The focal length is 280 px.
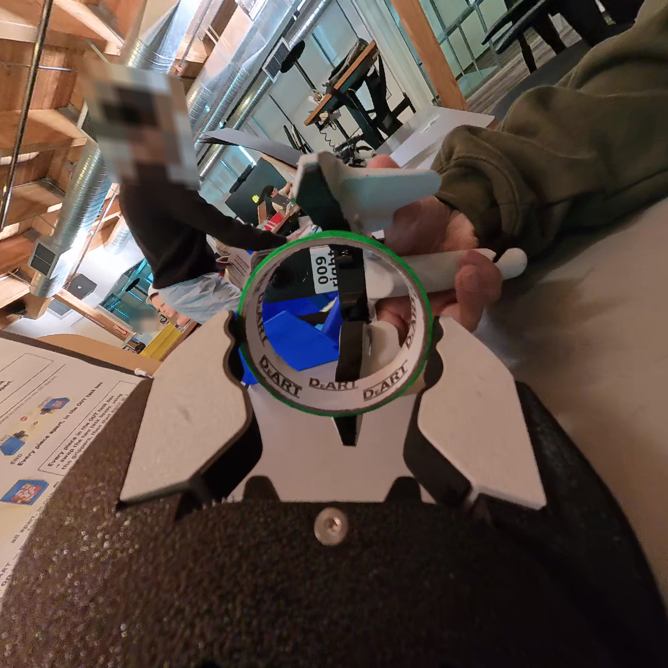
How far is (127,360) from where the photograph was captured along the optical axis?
1.368ft

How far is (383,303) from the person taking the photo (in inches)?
7.83

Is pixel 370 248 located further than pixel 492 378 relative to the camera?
Yes

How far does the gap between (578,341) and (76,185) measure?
17.261ft

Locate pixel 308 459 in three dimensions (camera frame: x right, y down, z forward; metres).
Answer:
(-0.026, 0.127, 0.283)

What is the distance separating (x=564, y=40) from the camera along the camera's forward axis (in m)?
2.756

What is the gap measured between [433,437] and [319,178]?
0.091 metres

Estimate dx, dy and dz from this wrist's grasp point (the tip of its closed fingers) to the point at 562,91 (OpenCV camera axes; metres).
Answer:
(0.170, -0.170, 0.066)

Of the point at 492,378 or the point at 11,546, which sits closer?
the point at 492,378

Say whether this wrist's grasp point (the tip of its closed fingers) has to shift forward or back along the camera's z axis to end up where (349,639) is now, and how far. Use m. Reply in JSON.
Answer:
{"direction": "back", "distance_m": 0.105}

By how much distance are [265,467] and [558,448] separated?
1.039 feet

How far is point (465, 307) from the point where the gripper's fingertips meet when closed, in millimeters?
85

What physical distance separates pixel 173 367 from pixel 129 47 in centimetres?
428.0

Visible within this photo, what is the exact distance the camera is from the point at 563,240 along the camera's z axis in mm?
240

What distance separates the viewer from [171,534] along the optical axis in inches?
1.89

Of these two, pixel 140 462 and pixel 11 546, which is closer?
pixel 140 462

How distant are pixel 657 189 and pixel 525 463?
26.7 cm

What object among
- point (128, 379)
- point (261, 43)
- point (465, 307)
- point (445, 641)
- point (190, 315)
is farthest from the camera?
point (261, 43)

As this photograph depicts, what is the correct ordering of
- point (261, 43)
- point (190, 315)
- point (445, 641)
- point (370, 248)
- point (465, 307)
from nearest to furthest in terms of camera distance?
point (445, 641)
point (370, 248)
point (465, 307)
point (190, 315)
point (261, 43)

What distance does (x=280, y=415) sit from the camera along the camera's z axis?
380 mm

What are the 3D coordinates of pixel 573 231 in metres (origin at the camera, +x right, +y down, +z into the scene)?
(0.204, -0.087, 0.238)

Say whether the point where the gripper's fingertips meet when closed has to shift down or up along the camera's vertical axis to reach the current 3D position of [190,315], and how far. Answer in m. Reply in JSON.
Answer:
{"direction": "up", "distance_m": 0.074}

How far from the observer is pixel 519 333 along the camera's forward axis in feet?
0.691

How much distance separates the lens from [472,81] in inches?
164.23

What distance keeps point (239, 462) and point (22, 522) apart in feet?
1.173

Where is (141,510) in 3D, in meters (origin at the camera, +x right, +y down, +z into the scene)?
(-0.038, 0.035, 0.055)

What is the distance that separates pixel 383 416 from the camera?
0.252m
